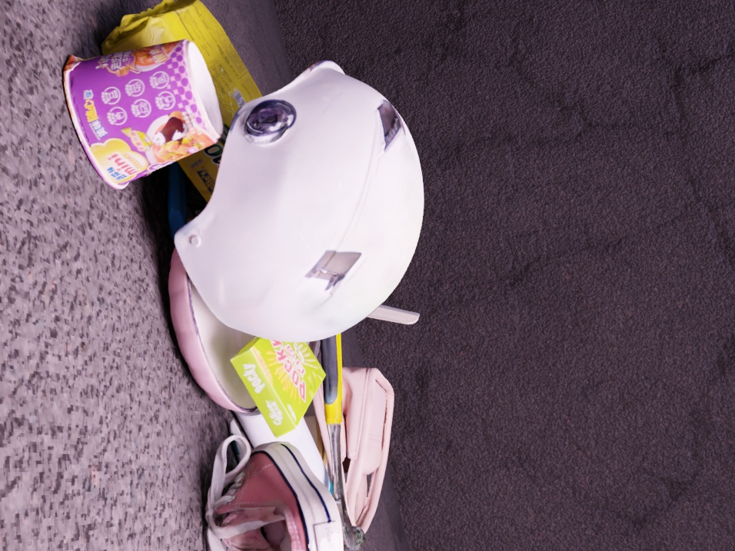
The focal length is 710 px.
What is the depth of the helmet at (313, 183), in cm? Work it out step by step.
Opposite edges: (315, 64), (315, 341)
Real size ≈ 24.6 cm
Size in pixels = 341 − 64 = 277 px
Distance = focal length × real size ÷ size in pixels = 710 × 24.6 ÷ 277 = 63.1 cm
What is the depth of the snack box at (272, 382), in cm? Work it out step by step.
Opposite edges: (251, 340), (301, 422)
Real size ≈ 9.6 cm
Size in pixels = √((301 − 251)² + (422 − 340)²) = 96 px
Distance = focal length × real size ÷ size in pixels = 710 × 9.6 ÷ 96 = 71.0 cm
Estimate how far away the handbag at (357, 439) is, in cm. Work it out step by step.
Opposite edges: (377, 369), (363, 532)
Real size ≈ 23.0 cm
Size in pixels = √((377 − 363)² + (532 − 369)²) = 164 px
Distance = focal length × real size ÷ size in pixels = 710 × 23.0 ÷ 164 = 99.6 cm
